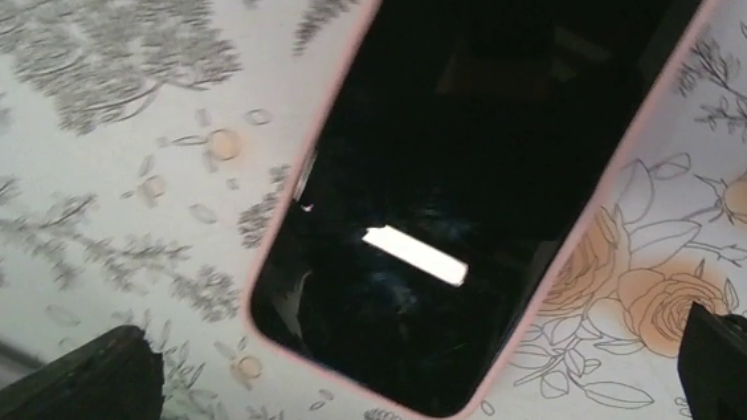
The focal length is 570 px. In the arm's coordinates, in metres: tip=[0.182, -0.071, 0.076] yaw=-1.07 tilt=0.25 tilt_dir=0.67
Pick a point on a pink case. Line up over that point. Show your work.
Pink case: pixel (329, 114)
Spot straight below the gripper: (443, 235)
Gap right in the image ≈ -0.029 m
Gap up in the image ≈ 0.033 m
Image right, in the arm's axes = (cos(yaw), sin(yaw)) = (cos(-1.07), sin(-1.07)) = (0.480, -0.877)
Image up, in the arm's axes = (-sin(yaw), cos(yaw)) = (0.877, 0.480)
Move = gap right × image right + gap up × image up = -0.029 × (0.480, -0.877) + 0.033 × (0.877, 0.480) = (0.015, 0.041) m
Target = tip + move = (0.182, -0.071) + (0.015, 0.041) = (0.197, -0.030) m
Length of the move = √(0.015² + 0.041²) = 0.044 m
Lined up to begin with (within 0.02 m)? 0.044 ≥ 0.02, so no
